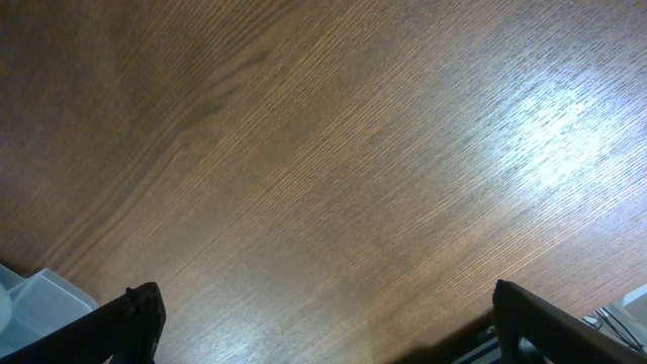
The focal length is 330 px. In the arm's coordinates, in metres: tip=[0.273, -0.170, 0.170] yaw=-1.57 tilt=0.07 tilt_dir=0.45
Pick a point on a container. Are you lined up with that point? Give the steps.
Container: pixel (29, 297)
Spot straight below the gripper: (328, 143)
Gap right in the picture ~ -0.280 m
Gap up in the picture ~ -0.147 m
Picture right, in the arm's axes = (cos(yaw), sin(yaw)) = (cos(-1.57), sin(-1.57)) = (0.001, -1.000)
Picture up, in the arm's axes = (-sin(yaw), cos(yaw)) = (1.000, 0.001)
Move = gap right * picture right + gap up * picture up = -0.280 * (0.001, -1.000) + (-0.147) * (1.000, 0.001) = (-0.147, 0.280) m
New position = tip + move = (0.273, -0.170) + (-0.147, 0.280) = (0.126, 0.110) m
Length of the move = sqrt((-0.147)**2 + 0.280**2) = 0.316 m
Lined up (within 0.02 m)? 0.316 >= 0.02, so no
